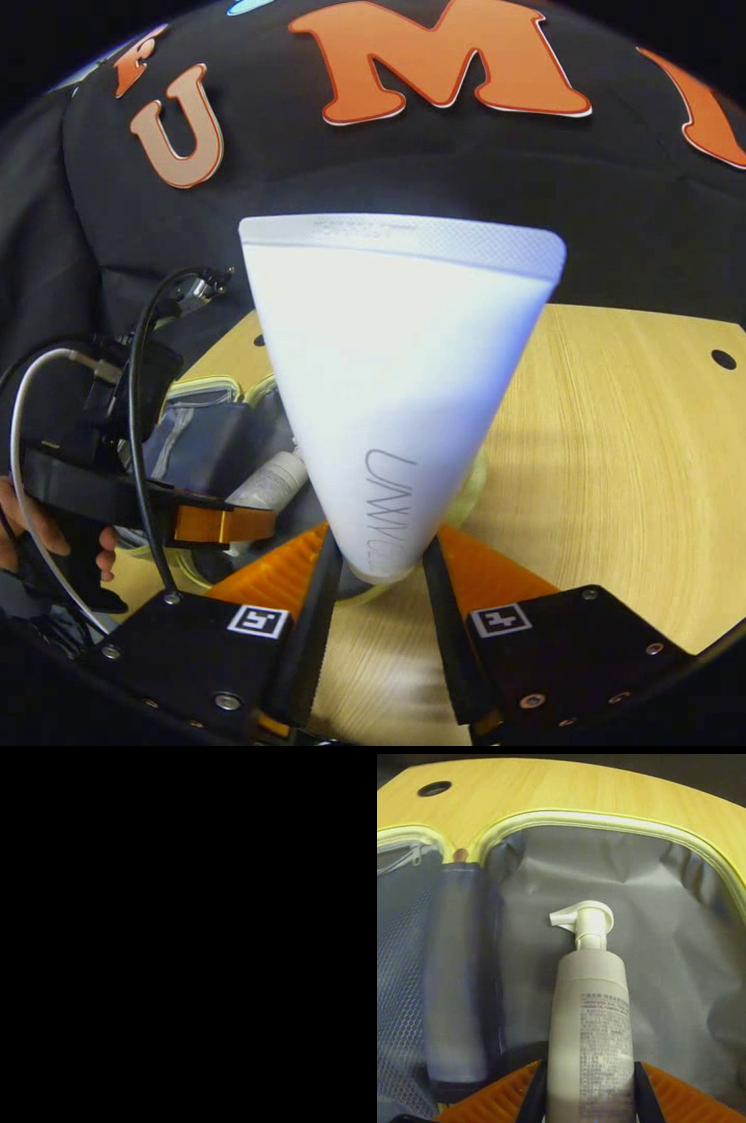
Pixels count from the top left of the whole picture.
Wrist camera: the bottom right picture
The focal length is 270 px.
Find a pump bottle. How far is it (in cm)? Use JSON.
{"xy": [590, 1045], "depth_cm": 12.7}
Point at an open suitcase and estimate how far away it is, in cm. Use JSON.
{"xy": [643, 903], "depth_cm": 24.6}
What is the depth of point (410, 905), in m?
0.162
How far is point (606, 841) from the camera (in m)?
0.217
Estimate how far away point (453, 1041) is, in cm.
11.4
